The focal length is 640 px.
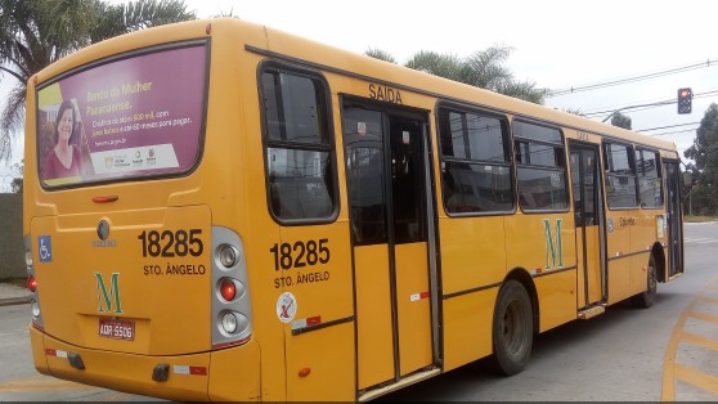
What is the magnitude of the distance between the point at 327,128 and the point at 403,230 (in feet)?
3.89

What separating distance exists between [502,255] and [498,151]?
111 centimetres

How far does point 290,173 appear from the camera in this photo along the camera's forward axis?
4.25 m

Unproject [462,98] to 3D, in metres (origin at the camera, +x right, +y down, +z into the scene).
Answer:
(1.01, -1.01, 6.29)

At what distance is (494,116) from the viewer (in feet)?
22.4

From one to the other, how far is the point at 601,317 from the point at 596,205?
2479mm

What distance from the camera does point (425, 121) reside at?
224 inches

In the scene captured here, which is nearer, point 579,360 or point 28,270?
point 28,270

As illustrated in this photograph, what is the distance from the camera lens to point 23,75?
13.7 metres

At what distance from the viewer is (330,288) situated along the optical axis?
439 centimetres

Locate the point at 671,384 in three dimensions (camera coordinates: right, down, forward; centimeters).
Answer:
(310, 181, 644)

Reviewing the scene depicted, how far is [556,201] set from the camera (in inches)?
312

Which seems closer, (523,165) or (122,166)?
(122,166)

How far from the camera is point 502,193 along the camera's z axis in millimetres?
6769

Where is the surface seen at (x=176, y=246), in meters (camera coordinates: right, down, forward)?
(-1.15, 0.28, 4.00)

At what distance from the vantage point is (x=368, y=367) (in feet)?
15.5

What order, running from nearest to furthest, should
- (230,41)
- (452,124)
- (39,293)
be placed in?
(230,41) < (39,293) < (452,124)

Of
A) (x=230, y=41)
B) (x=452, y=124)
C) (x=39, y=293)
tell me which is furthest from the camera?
(x=452, y=124)

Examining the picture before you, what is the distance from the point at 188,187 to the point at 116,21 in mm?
11176

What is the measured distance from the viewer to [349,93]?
4813 mm

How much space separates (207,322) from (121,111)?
1.63m

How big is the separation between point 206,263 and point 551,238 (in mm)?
4916

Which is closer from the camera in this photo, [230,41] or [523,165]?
[230,41]
